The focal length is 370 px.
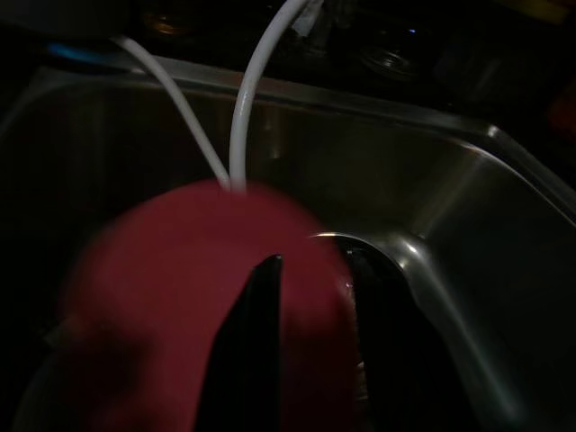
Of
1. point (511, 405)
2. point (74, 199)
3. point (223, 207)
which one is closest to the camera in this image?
point (223, 207)

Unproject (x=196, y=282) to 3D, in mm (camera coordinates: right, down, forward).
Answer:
(-48, 40, 185)

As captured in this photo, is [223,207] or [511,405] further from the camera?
[511,405]

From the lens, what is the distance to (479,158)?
0.402 meters

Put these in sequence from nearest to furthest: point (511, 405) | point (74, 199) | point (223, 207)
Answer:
point (223, 207) → point (74, 199) → point (511, 405)

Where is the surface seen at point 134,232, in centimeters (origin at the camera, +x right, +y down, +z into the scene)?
(-8.4, 1.6, 19.3)

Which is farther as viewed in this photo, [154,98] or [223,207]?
[154,98]

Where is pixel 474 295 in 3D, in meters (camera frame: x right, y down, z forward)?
(0.208, 0.104, 0.404)

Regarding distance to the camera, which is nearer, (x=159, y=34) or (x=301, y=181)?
(x=159, y=34)

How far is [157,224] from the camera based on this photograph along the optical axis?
0.641ft

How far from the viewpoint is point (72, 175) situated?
0.286 meters

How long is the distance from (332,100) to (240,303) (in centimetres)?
31.3

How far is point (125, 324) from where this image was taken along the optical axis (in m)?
0.174

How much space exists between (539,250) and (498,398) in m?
0.153

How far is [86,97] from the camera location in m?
0.277

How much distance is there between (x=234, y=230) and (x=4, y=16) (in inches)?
9.27

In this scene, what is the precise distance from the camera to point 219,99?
1.075ft

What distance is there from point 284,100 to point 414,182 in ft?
0.615

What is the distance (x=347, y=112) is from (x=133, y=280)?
0.857 feet

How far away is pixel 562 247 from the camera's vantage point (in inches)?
13.38

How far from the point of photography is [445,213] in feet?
1.395

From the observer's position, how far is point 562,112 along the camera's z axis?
1.367 feet

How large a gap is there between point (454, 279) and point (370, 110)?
222mm
